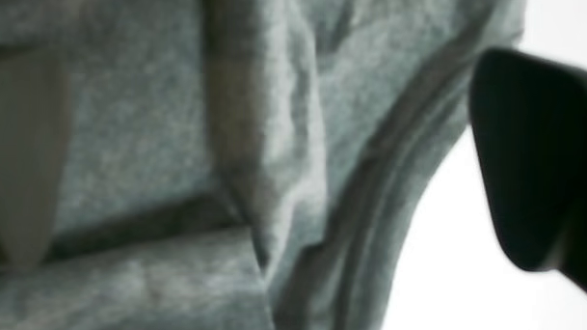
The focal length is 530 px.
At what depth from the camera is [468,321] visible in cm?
26.0

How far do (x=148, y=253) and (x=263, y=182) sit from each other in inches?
1.95

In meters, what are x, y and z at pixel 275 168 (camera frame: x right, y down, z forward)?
(-0.007, 0.001, 0.201)

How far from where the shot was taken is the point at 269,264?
211mm

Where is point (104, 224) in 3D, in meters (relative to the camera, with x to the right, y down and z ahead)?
(-0.070, 0.022, 0.195)

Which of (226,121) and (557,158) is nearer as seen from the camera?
(557,158)

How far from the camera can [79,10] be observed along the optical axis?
17.8cm

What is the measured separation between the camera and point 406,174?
0.224 metres

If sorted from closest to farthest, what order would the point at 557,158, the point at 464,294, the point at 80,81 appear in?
the point at 557,158 → the point at 80,81 → the point at 464,294

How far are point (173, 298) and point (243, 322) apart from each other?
0.029 metres

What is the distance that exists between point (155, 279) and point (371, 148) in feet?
0.327

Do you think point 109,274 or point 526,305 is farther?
point 526,305

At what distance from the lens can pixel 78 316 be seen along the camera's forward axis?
0.636ft

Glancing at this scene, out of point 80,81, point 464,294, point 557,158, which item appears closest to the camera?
point 557,158

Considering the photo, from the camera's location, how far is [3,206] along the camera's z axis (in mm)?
73

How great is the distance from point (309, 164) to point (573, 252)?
5.36 inches

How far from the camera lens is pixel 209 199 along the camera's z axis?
20.4cm

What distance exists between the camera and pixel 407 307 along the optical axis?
0.248 m

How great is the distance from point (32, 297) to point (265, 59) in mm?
119

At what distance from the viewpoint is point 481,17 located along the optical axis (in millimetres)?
226

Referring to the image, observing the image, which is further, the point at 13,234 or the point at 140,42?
the point at 140,42

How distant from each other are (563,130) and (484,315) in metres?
0.208

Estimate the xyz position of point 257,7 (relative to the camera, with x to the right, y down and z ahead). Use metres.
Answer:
(-0.013, -0.059, 0.191)
